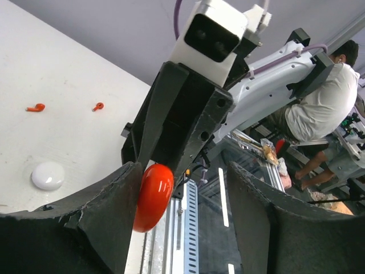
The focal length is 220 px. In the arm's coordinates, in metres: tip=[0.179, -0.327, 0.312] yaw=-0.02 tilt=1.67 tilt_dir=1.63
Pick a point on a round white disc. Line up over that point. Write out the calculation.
Round white disc: at (47, 175)
Spot straight below the gripper: (173, 175)
Offset right in the image: about -0.082 m
Offset up in the image: about 0.123 m
Image right, in the arm's axes = (cos(yaw), sin(yaw)) = (cos(-0.02), sin(-0.02)) = (1.000, -0.020)
Image up, in the arm's axes = (-sin(yaw), cos(yaw)) = (0.020, 1.000)
Move = offset right * image right + offset up * image up = -0.082 * (1.000, -0.020) + 0.123 * (0.020, 1.000) = (-0.080, 0.125) m
New position = tip + move = (0.179, -0.327) + (-0.080, 0.125) = (0.099, -0.202) m
Distance to move = sqrt((-0.080)^2 + 0.125^2) = 0.148 m
Lined up before moving (within 0.02 m)? 0.148 >= 0.02, so no
